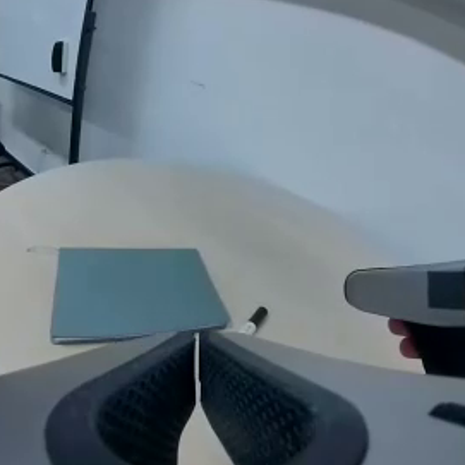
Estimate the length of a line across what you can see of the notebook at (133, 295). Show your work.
Physical size: about 22.5 cm
Edges: (55, 295), (217, 295)
Apparent size = 217 - 55 = 162 px
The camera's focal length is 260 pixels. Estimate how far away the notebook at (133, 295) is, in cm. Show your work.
Depth = focal length * physical size / apparent size = 260 * 22.5 / 162 = 36.1 cm
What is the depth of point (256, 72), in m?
0.83
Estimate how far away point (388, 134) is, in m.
0.67
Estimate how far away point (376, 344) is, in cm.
35.4
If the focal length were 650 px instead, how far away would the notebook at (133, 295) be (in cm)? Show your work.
Depth = focal length * physical size / apparent size = 650 * 22.5 / 162 = 90.3 cm
